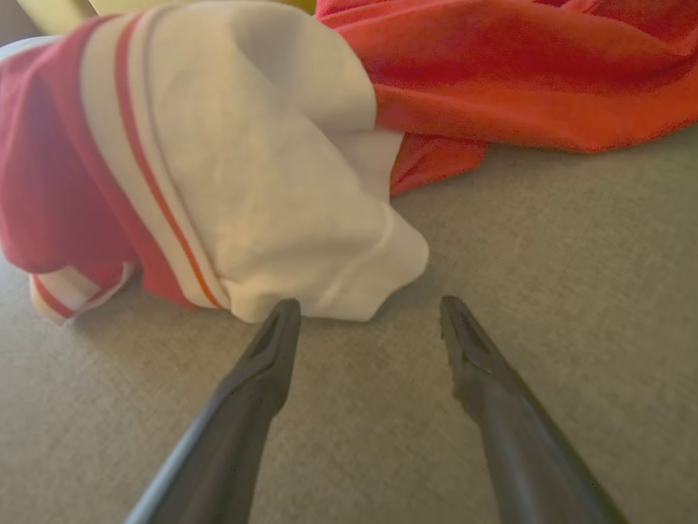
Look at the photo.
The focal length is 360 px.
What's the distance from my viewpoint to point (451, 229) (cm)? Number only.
14.7
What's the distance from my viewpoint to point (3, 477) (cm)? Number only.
12.6
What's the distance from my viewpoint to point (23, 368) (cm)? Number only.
15.6
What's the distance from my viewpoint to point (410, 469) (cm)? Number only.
10.1
